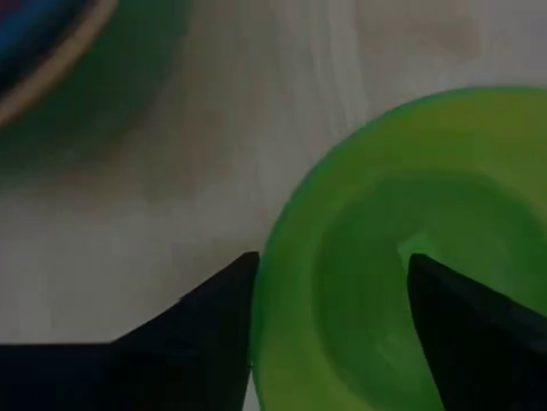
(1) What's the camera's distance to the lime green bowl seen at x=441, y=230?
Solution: ~0.127 metres
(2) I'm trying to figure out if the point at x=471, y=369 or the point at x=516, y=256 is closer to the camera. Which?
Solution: The point at x=471, y=369
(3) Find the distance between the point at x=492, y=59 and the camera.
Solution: ~0.131 metres
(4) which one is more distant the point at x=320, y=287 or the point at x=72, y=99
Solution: The point at x=72, y=99
